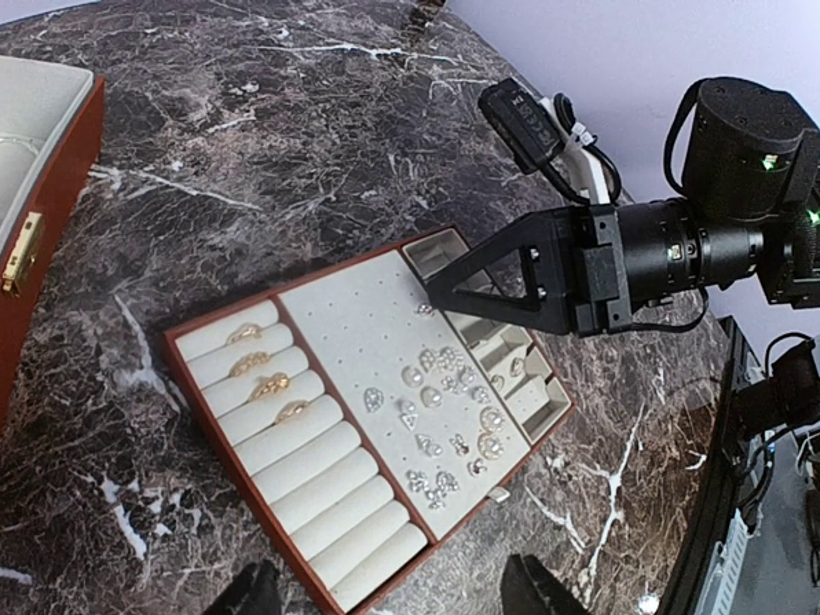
What is the current distance between the fingertips and the brown jewelry box located at (321, 595) in cm? Close to 11.2 cm.
The gripper tips — how far from the wooden jewelry box located at (363, 413) in cm? It's 13.8 cm.
